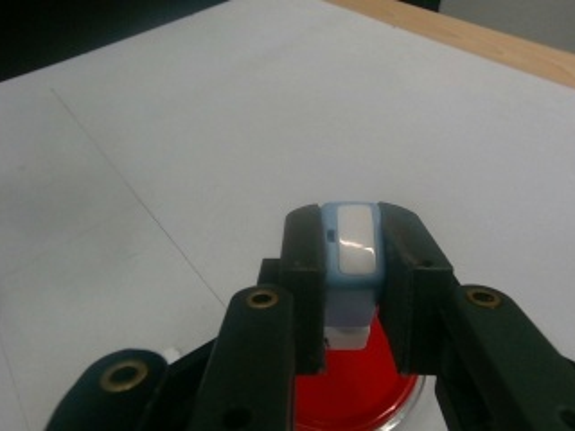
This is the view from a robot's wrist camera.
Question: Please report the distance between the lens and the glossy red dish located at column 356, row 385. Report lengths in cm. Leave out the unit.
Answer: 15.0

Question: Please report the distance between the lens and the rounded pale-blue stamp located at column 351, row 261. Report lengths in cm. Leave out the unit.
Answer: 8.7

Question: Please report the distance between the lens and the spot at column 493, row 114. Report lengths in cm. Leave out the unit.
Answer: 27.2

Question: Please report the distance between the lens and the spot at column 58, row 20. Report lengths in cm. Leave out the unit.
Answer: 43.4

Question: Please report the distance between the lens and the spot at column 247, row 257. Report lengths in cm. Leave out the unit.
Answer: 21.4

Question: Please report the distance between the lens and the spot at column 49, row 74. Report lengths in cm. Leave out the unit.
Answer: 38.6

Question: How much more remote from the camera is the spot at column 412, row 29 than the spot at column 513, row 318? Report lengths in cm. Leave out the unit.
Answer: 34.7

